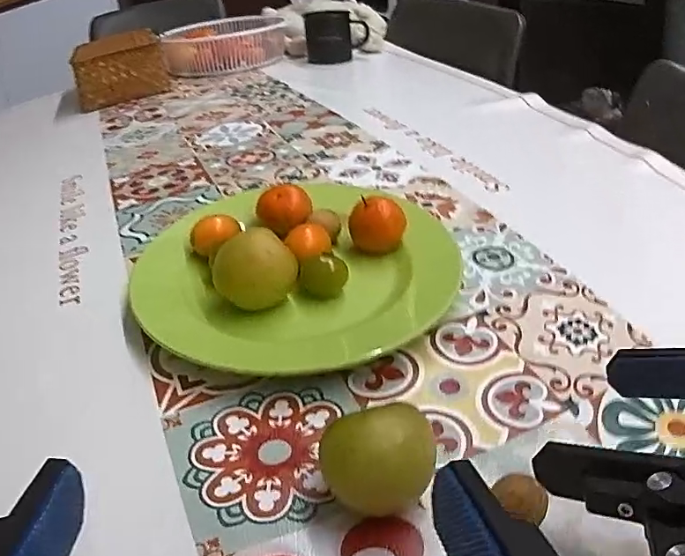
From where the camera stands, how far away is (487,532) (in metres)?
0.089

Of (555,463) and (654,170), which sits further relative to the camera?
(654,170)

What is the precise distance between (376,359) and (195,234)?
0.155 metres

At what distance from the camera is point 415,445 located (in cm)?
20.5

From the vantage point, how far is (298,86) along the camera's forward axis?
80.1 cm

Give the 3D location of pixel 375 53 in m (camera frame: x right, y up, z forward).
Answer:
(0.074, 0.437, 0.996)

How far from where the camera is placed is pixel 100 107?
0.809 metres

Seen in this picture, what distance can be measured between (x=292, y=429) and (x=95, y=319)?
17.0 centimetres

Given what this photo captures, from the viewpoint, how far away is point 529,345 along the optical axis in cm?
30.7

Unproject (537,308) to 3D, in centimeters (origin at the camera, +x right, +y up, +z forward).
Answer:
(12.7, -1.8, 33.6)

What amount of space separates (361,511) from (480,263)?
0.223 meters

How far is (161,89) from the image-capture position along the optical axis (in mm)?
841

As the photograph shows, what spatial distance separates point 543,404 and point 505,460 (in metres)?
0.045

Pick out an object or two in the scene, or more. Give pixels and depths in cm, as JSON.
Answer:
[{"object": "green plate", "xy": [350, 334], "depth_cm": 29.8}, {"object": "small green fruit", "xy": [322, 274], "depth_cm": 33.1}, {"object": "larger green apple", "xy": [254, 270], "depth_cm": 30.8}, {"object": "loose green apple", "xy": [379, 459], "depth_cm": 19.8}]

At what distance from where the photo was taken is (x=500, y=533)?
8.7 cm

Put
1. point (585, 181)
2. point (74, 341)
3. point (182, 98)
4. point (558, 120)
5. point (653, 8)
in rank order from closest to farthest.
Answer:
1. point (74, 341)
2. point (585, 181)
3. point (558, 120)
4. point (182, 98)
5. point (653, 8)

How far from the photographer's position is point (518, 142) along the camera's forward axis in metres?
0.582

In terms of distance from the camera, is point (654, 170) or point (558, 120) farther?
point (558, 120)
